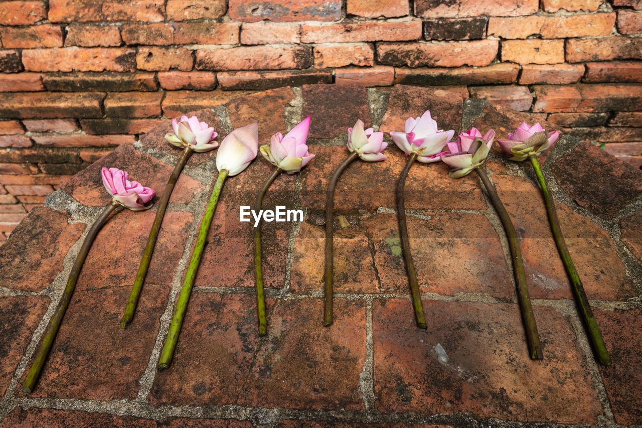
Input: How wide do my fingers need to spread to hold the pink lotus flower at (422, 138), in m?
Output: approx. 0.090 meters
Input: Looking at the long green stem at (573, 272), how wide is it, in m?
Output: approx. 0.011 meters
Input: Of the two, the pink lotus flower at (422, 138) and the weathered brick at (552, 26), which one is farther back?
Output: the weathered brick
Input: How far into the scene is the long green stem at (573, 272), counting from the camera, in m?
Output: approx. 0.544 meters
